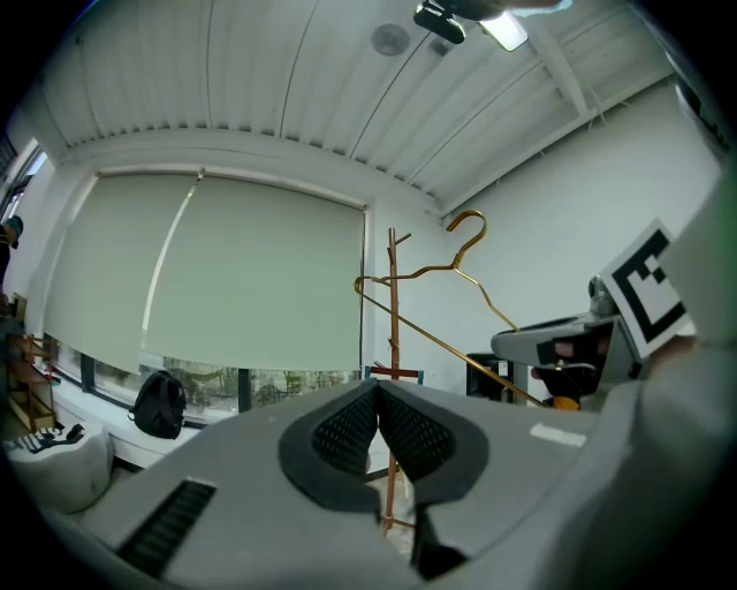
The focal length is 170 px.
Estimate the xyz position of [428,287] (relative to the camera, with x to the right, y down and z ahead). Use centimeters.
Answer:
(59.2, -6.8, 172.2)

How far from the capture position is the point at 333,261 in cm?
154.9

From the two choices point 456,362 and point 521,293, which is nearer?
point 521,293

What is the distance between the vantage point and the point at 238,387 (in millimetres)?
1035

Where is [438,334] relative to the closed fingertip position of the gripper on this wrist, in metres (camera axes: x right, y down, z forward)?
(0.656, 0.348, 1.522)

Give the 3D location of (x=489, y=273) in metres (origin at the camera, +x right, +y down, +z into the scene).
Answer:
(1.203, -0.208, 1.555)

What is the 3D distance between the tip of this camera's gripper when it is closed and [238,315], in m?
1.383

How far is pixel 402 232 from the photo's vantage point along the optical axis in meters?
1.737

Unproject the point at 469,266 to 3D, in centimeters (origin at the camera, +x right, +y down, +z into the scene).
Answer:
(110.1, -30.8, 178.7)

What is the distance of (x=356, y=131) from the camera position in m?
1.253

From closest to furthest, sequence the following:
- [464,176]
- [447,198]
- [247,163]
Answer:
[247,163], [464,176], [447,198]

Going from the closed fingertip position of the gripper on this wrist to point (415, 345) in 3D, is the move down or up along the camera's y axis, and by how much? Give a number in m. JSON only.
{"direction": "down", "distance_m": 0.396}

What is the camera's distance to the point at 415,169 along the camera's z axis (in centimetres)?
165.3

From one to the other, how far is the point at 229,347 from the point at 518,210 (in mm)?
2706

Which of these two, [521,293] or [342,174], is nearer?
[521,293]

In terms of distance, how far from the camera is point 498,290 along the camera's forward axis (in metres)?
1.462

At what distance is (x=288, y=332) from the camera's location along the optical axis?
1236 millimetres

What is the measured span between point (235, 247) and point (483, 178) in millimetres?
2455

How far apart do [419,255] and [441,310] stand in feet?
2.050

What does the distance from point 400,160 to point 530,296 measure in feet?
5.937

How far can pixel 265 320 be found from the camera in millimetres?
1175

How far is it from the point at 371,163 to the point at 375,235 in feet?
2.833

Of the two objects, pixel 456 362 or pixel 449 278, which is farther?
pixel 449 278

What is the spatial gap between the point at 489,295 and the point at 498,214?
0.852 m

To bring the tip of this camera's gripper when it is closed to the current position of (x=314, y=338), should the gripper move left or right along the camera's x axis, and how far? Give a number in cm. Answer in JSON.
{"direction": "left", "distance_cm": 45.1}

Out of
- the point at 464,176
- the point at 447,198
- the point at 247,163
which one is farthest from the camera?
the point at 447,198

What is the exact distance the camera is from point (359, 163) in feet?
5.225
